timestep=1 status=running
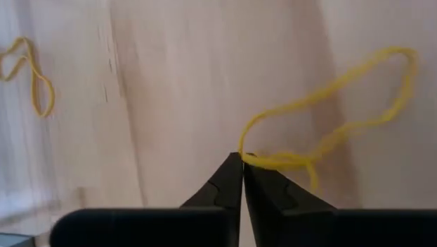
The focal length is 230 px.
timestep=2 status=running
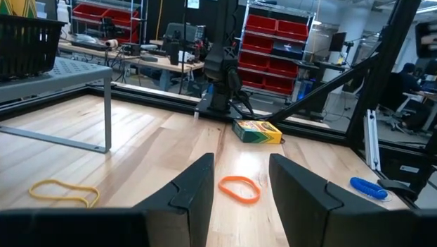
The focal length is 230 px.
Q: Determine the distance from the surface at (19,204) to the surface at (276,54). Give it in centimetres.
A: 412.4 cm
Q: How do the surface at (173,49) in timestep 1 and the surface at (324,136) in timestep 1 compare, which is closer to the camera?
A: The surface at (324,136) in timestep 1
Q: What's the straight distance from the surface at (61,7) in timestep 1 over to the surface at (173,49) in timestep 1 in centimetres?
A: 13.8 cm
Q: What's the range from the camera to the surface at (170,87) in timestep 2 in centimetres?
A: 238.2 cm
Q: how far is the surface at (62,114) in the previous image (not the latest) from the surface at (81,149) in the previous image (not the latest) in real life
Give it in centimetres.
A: 4.0 cm
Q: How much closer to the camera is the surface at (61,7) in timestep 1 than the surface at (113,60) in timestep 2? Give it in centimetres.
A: 158.8 cm
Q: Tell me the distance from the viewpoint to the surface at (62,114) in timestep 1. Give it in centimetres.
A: 21.1 cm
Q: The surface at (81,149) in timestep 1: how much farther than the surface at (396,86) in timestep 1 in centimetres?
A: 10.7 cm
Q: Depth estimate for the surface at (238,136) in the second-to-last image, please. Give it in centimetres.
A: 12.8 cm
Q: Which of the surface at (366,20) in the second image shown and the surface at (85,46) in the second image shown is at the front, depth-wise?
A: The surface at (85,46) in the second image shown
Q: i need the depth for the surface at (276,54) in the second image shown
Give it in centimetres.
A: 396.4 cm
